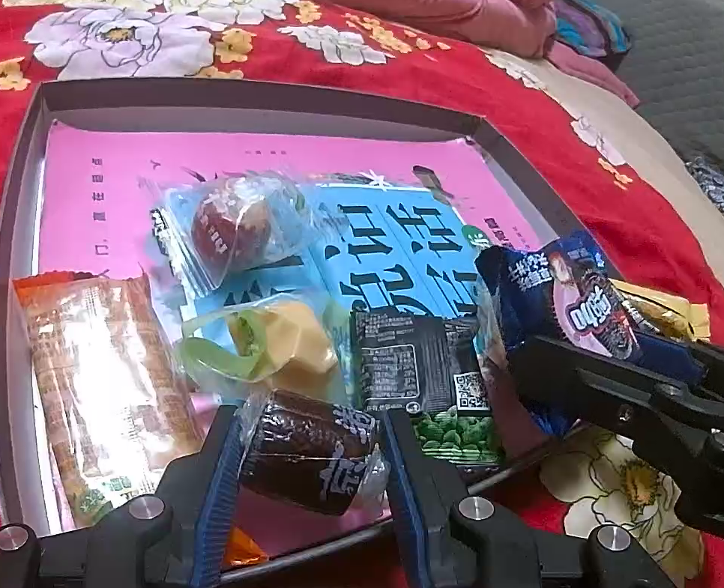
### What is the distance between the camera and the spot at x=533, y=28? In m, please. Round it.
about 0.91 metres

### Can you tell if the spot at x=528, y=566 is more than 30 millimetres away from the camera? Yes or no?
yes

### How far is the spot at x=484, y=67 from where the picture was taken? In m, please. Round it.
about 0.51 metres

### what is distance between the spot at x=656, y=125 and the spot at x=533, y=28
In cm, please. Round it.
about 68 centimetres

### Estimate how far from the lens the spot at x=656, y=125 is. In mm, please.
about 1256 millimetres

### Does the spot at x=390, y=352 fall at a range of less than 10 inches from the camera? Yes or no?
yes

